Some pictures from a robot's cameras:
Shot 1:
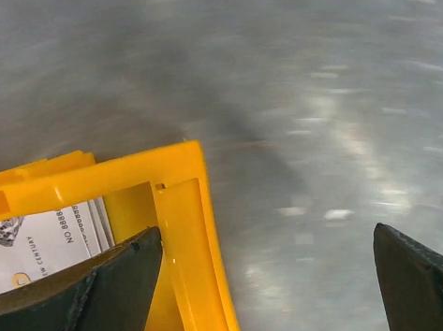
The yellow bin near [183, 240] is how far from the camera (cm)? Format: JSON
{"value_cm": 14.8}
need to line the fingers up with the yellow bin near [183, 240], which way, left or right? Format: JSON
{"value": "left"}
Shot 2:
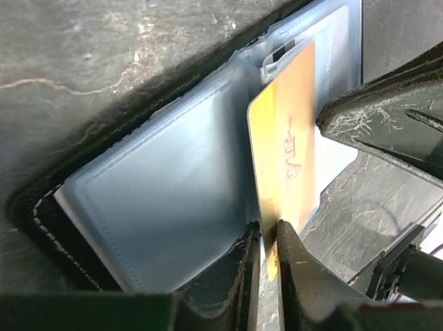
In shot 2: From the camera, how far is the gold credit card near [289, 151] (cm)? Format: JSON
{"value_cm": 14.2}
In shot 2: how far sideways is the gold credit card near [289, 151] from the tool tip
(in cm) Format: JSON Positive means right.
{"right_cm": 0.9}
